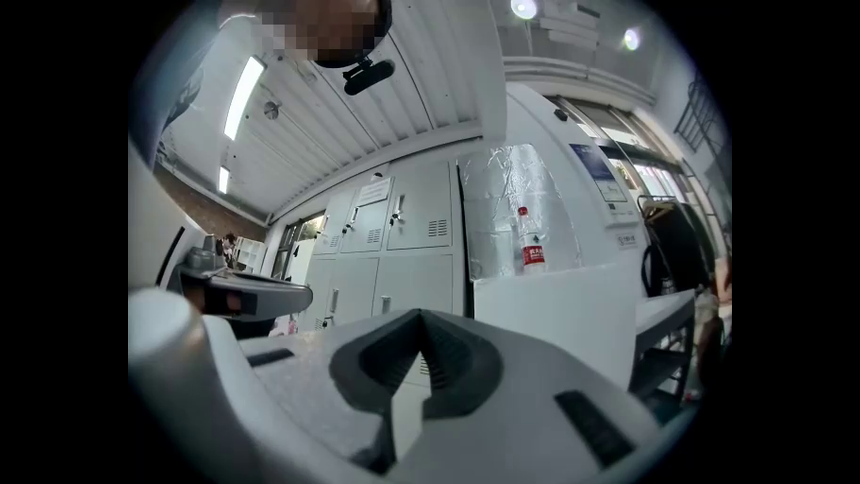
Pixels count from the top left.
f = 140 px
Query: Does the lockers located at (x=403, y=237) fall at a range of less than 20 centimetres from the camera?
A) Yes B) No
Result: B)
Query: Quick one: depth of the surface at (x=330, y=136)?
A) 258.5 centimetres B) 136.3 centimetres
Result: B)
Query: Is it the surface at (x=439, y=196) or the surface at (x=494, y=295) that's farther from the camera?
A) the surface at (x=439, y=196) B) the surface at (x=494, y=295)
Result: A)
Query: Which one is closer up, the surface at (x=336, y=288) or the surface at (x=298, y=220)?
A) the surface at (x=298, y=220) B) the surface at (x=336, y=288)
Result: B)
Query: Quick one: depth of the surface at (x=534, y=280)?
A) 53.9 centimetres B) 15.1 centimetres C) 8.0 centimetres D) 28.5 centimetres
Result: D)
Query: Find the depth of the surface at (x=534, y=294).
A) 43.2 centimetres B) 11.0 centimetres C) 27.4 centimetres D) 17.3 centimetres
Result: C)
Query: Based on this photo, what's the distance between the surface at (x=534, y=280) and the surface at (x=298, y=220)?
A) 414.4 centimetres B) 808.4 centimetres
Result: A)
